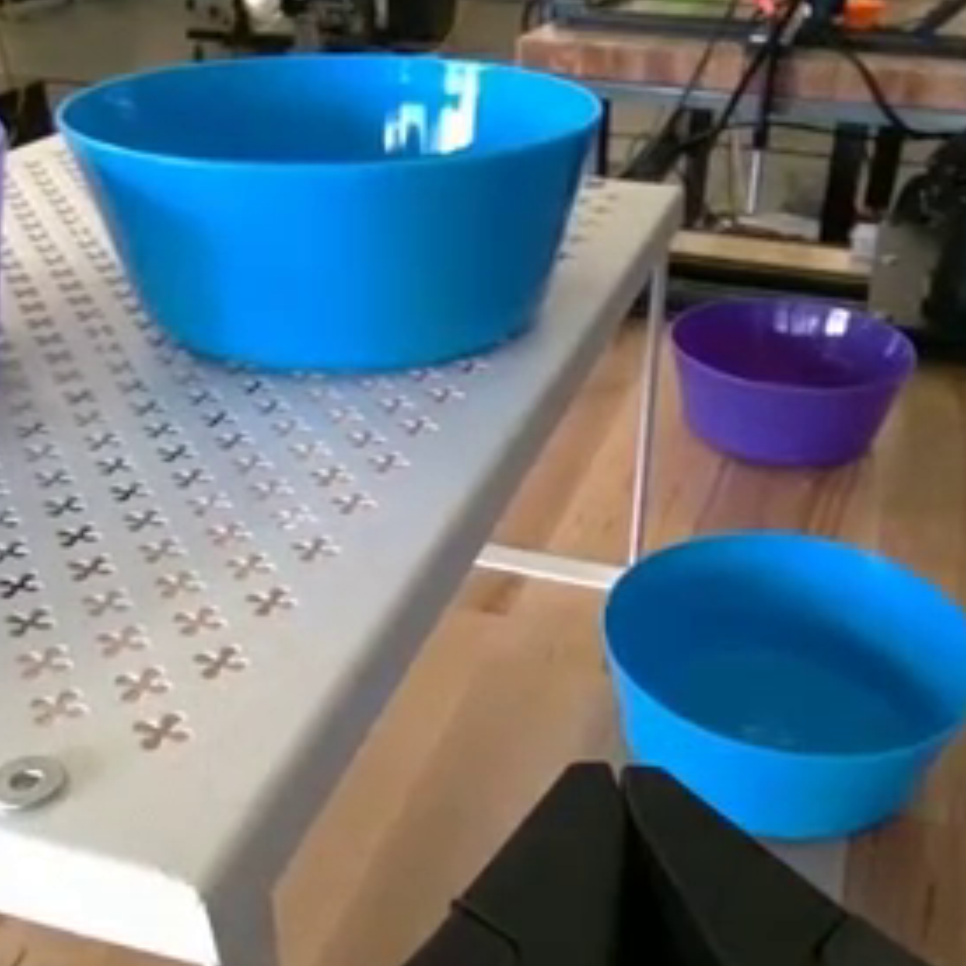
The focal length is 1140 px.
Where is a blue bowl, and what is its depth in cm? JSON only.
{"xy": [330, 187], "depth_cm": 21.6}
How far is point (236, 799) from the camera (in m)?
0.149
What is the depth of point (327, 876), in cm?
33.7
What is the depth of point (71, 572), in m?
0.190
